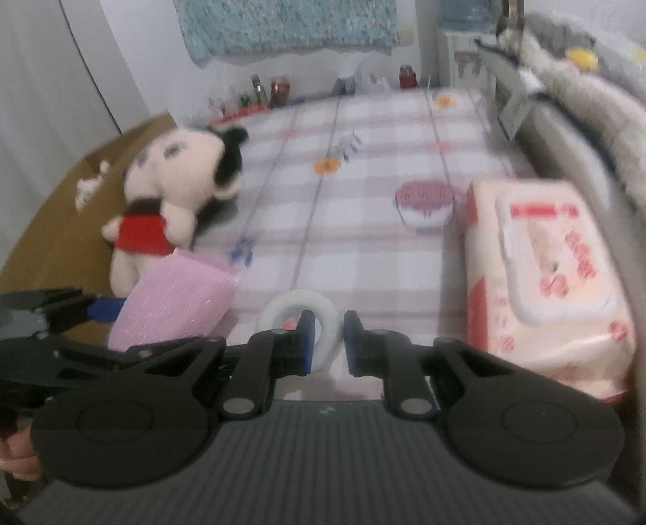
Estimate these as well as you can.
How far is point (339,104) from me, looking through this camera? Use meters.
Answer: about 0.487 metres
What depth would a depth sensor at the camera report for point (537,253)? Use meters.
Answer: about 0.192 metres
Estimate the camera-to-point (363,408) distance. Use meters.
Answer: about 0.063 metres
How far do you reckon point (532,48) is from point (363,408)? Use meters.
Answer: about 0.453 metres
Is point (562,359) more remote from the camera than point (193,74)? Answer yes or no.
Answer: no
